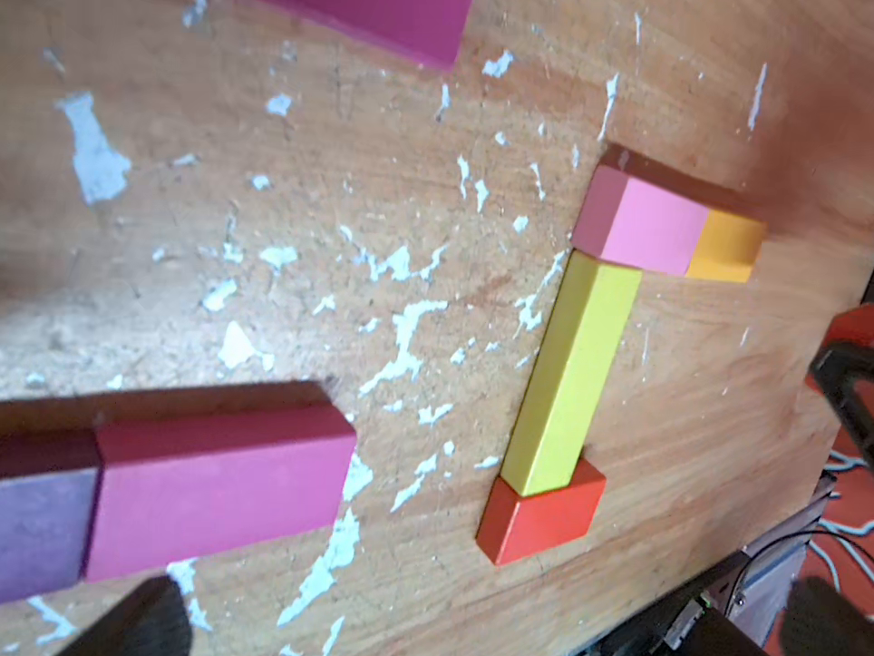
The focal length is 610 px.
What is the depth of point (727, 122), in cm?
26.0
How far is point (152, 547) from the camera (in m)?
0.136
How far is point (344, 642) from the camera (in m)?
0.214
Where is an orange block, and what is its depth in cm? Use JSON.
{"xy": [535, 523], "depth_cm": 24.2}
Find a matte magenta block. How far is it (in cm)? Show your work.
Pixel: (637, 228)
Edges: (625, 265), (655, 185)
Apparent size = √((655 − 625)² + (265 − 185)²) = 85 px
Actual size ≈ 2.9 cm
Distance from the camera = focal length × actual size / apparent size = 610 × 2.9 / 85 = 20.8 cm
